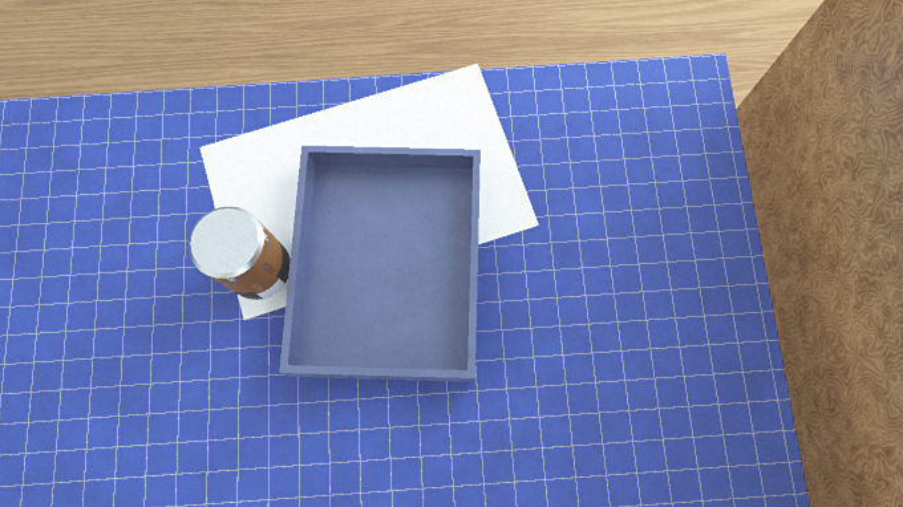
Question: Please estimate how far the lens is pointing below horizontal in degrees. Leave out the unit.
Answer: 74

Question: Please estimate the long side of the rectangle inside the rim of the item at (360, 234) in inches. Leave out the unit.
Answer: 9

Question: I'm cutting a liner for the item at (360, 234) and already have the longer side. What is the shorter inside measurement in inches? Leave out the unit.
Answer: 7

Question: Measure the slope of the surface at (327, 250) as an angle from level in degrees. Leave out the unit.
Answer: 0

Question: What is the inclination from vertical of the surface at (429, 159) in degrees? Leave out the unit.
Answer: 3

